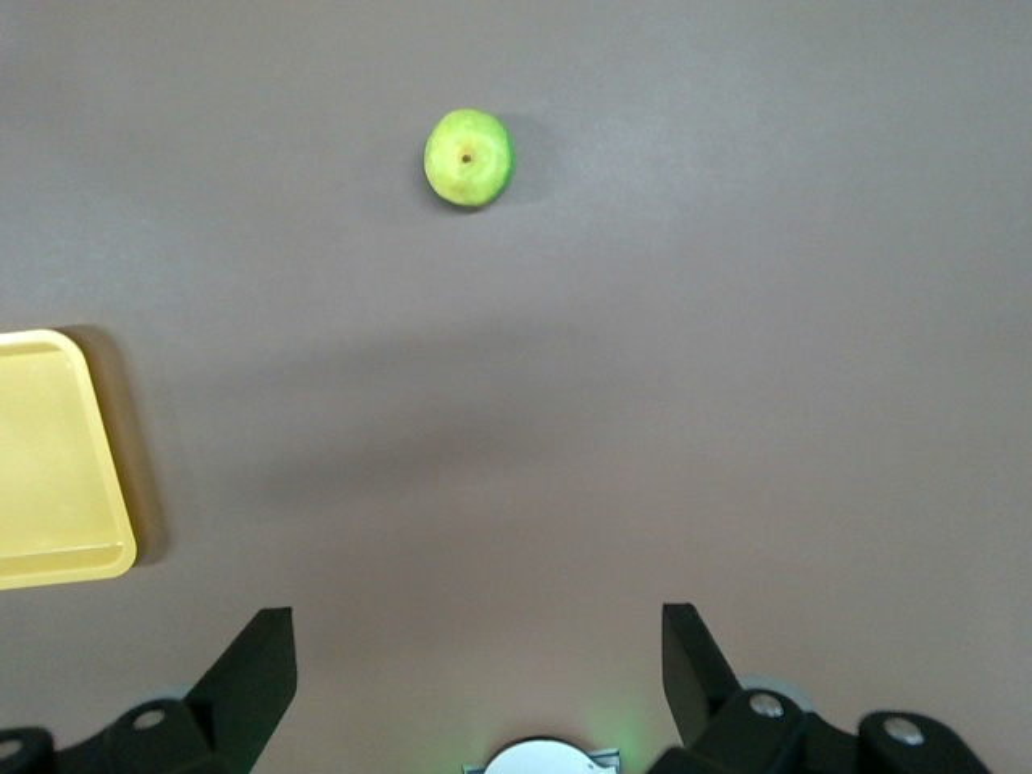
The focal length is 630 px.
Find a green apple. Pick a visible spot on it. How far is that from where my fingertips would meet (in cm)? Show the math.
Where the fingertips would meet: at (478, 616), depth ≈ 16.4 cm
Green apple: at (468, 157), depth ≈ 51.8 cm
Ahead = object depth − fingertip depth = 51.8 − 16.4 = 35.4 cm
Right of the fingertips ≈ -3.2 cm
Down from the fingertips ≈ -25.3 cm
Total distance = √(ahead² + right² + down²) = √(35.4² + (-3.2)² + (-25.3)²) = 43.6 cm
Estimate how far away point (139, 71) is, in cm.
56.2
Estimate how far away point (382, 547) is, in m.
0.670
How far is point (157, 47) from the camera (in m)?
0.557
